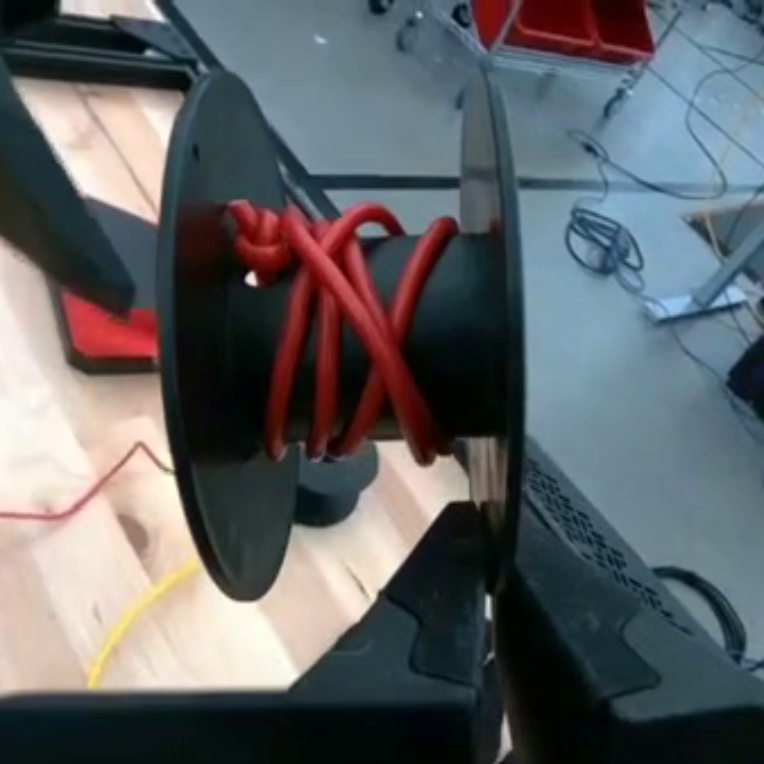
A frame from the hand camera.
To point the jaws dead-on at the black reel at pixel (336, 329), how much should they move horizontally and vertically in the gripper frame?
Left: 2.1 cm; up: 3.1 cm.
